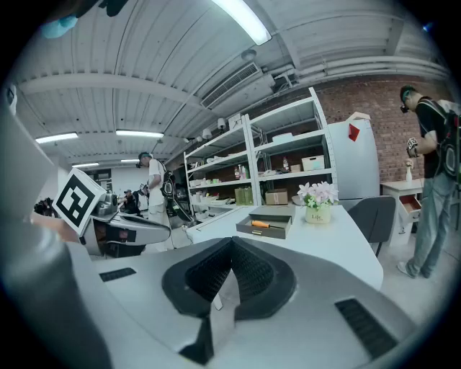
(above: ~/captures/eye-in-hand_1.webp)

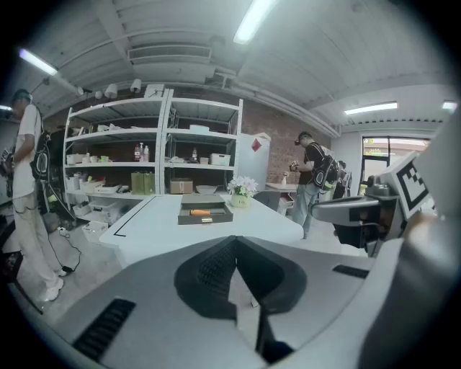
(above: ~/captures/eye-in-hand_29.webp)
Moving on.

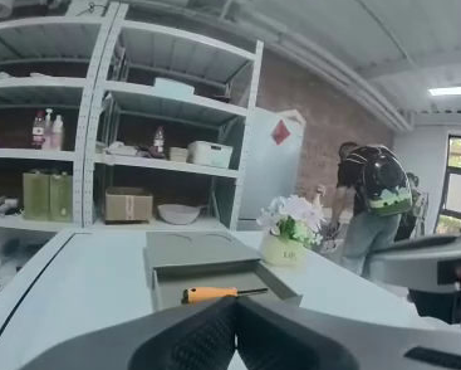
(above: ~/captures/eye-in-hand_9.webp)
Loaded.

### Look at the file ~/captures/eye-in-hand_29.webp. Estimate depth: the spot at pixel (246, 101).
1.99 metres

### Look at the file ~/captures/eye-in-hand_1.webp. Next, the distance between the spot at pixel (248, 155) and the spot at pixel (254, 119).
0.55 metres

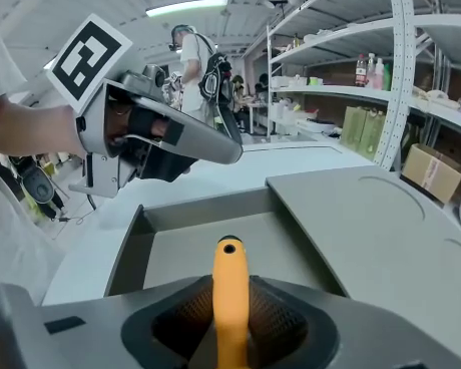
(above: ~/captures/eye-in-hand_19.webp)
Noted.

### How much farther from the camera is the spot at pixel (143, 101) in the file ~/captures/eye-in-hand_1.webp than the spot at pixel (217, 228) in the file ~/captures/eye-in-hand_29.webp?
1.13 metres

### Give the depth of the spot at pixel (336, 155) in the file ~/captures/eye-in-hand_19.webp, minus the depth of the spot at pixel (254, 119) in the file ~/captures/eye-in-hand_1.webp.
-1.07 metres

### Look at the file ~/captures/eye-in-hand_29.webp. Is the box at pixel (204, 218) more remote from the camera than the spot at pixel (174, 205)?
no

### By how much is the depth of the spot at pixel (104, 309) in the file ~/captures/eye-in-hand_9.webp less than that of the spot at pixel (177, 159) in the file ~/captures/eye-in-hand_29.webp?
1.12 metres

